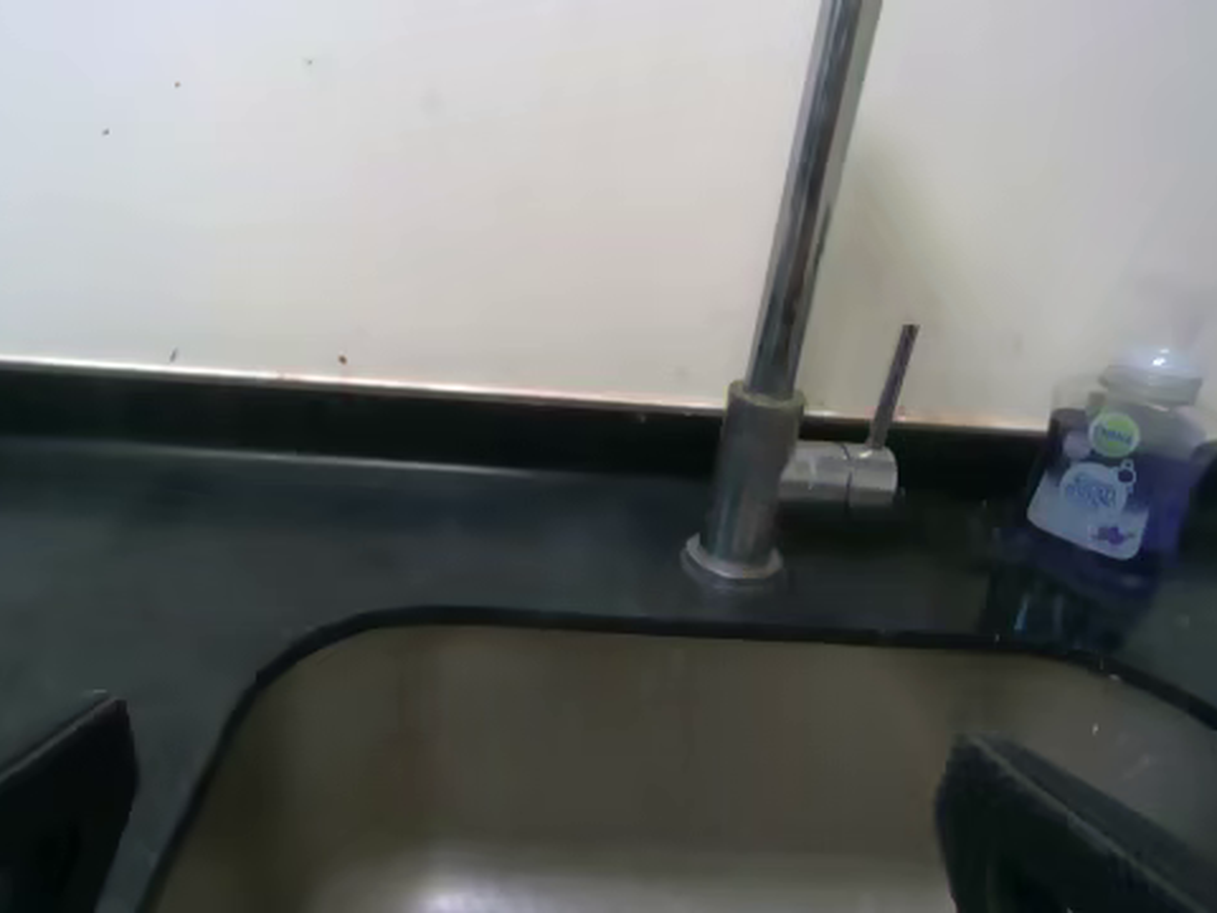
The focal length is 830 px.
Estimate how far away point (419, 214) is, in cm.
44.9
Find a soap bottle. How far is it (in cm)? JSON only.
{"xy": [1134, 434], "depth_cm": 42.2}
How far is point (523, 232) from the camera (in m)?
0.453
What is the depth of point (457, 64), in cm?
41.5
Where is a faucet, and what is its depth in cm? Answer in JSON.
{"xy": [774, 467], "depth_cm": 39.8}
